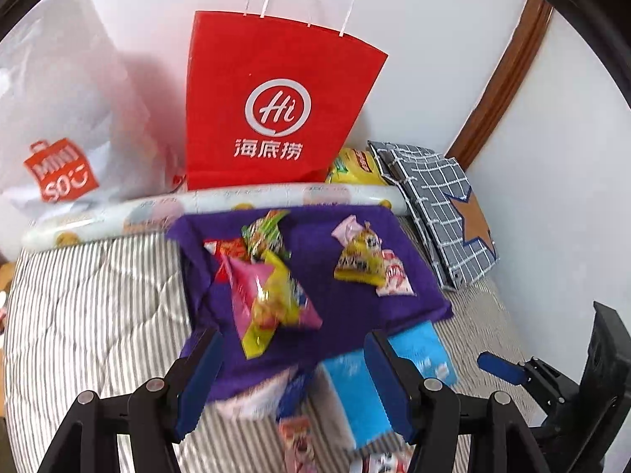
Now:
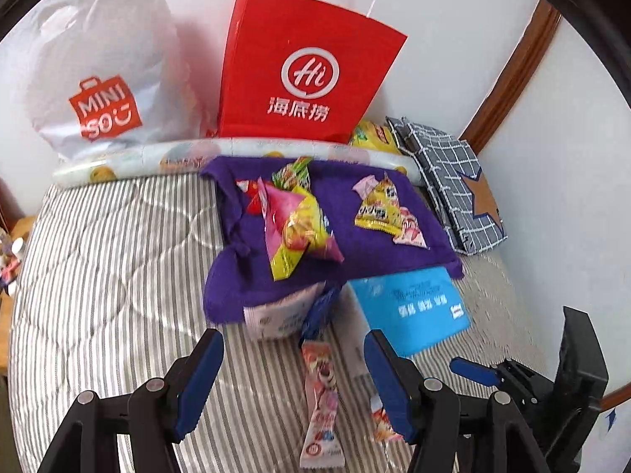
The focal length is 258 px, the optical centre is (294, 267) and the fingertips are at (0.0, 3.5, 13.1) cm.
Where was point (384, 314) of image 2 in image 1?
[359, 395]
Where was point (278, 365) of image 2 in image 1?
[257, 440]
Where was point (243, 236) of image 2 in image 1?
[213, 308]
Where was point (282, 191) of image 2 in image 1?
[248, 263]
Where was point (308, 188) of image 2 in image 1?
[280, 248]
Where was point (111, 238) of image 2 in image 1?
[84, 312]
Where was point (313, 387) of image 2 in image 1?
[291, 461]
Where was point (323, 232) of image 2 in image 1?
[295, 308]
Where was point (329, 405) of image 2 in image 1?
out of view
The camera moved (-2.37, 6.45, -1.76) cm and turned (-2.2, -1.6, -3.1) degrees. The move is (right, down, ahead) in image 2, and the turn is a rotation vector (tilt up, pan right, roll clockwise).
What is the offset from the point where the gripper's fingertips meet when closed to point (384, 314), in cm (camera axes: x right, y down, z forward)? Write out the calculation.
Match in image 1: (359, 395)
Lens distortion: too large to triangulate
Depth by eye ≈ 22.0 cm
Right of the camera ≈ 8.1 cm
Down from the camera ≈ 4.2 cm
Offset = (right, down, depth) - fingertips = (8.1, 4.2, 22.0) - (0.0, 3.5, 13.1) = (8.1, 0.7, 8.9) cm
If I closed now, would that point be between the fingertips? no
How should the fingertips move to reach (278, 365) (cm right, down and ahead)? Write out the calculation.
Match in image 1: (257, 440)
Lens distortion: too large to triangulate
Depth by eye ≈ 23.1 cm
Right of the camera ≈ -1.5 cm
Down from the camera ≈ 9.3 cm
Offset = (right, down, depth) - fingertips = (-1.5, 9.3, 23.1) - (0.0, 3.5, 13.1) = (-1.5, 5.8, 10.0) cm
If I closed now, would that point be between the fingertips? no
